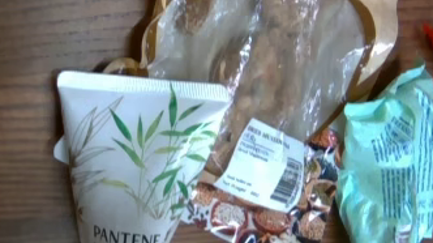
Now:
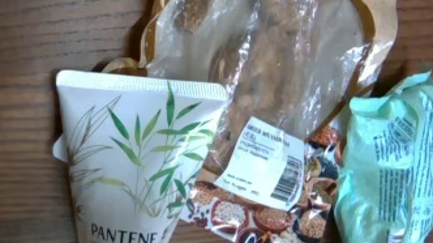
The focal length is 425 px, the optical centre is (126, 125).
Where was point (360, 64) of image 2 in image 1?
[360, 66]
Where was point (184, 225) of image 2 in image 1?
[184, 226]
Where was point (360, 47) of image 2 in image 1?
[361, 49]
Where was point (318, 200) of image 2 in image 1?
[318, 202]
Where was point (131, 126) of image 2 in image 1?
[133, 127]
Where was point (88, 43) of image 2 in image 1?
[88, 43]
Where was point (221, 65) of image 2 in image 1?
[221, 67]
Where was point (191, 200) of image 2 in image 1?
[191, 201]
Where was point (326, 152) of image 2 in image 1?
[326, 154]
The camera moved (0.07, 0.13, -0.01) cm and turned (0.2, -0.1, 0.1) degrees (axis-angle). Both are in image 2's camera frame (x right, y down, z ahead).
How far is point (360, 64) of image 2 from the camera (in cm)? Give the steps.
Match in image 1: (360, 66)
Lens distortion: small
With the camera's turn undone = (360, 66) rotated by (-0.2, 0.1, -0.1) degrees = (361, 67)
Disparity in y = 67 - 64 = 3 px, too small to triangulate
Estimated depth ≈ 23.2 cm
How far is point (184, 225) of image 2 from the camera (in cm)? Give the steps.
Match in image 1: (184, 226)
Lens distortion: small
With the camera's turn undone = (184, 226) rotated by (-0.2, 0.1, -0.1) degrees = (185, 227)
Disparity in y = 227 - 225 = 2 px, too small to triangulate
Estimated depth ≈ 24.8 cm
